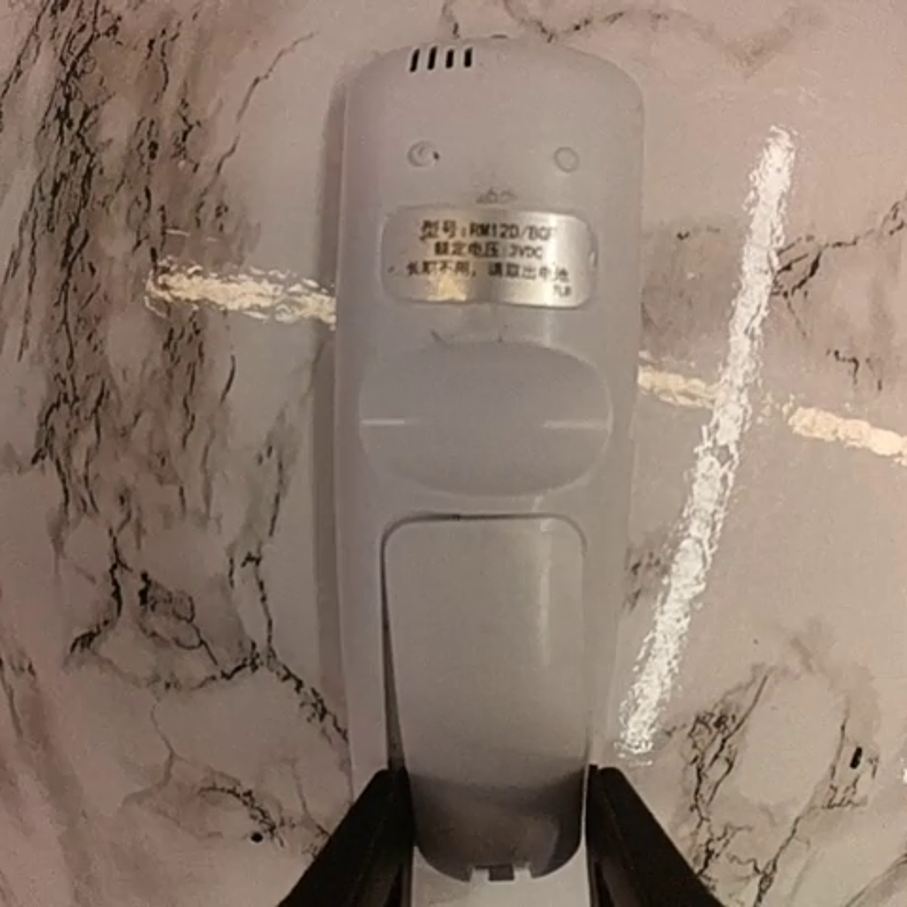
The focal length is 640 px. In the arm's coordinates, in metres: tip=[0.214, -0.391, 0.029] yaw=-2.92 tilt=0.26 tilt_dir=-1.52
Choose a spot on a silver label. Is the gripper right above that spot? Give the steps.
Silver label: at (490, 256)
Where the gripper would land: (498, 798)
Offset right in the picture ≈ 0.001 m
Offset up in the picture ≈ 0.081 m
Picture right, in the arm's axes = (cos(yaw), sin(yaw)) = (cos(-2.92), sin(-2.92)) = (-0.976, -0.220)
Picture up, in the arm's axes = (-sin(yaw), cos(yaw)) = (0.220, -0.976)
Move = offset right * picture right + offset up * picture up = 0.001 * (-0.976, -0.220) + 0.081 * (0.220, -0.976) = (0.017, -0.079) m
Goal = tip + move = (0.214, -0.391) + (0.017, -0.079) = (0.231, -0.470) m
Distance to move = sqrt(0.017^2 + (-0.079)^2) = 0.081 m
Lined up (within 0.02 m)? 0.081 >= 0.02, so no
